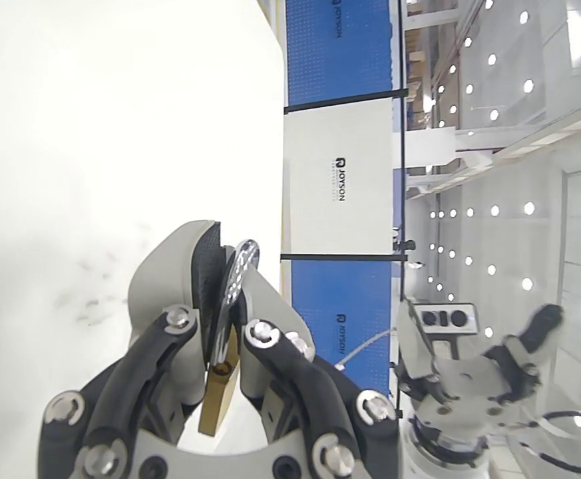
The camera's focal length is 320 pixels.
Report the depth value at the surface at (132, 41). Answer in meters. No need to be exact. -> 0.2 m.
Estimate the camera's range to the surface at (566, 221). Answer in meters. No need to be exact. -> 4.8 m.
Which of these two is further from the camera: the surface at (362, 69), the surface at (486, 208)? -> The surface at (486, 208).
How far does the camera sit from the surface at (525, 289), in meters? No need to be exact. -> 5.1 m.
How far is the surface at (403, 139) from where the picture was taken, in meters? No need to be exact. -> 3.0 m.
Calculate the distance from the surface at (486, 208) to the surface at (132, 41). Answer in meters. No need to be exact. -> 6.2 m.
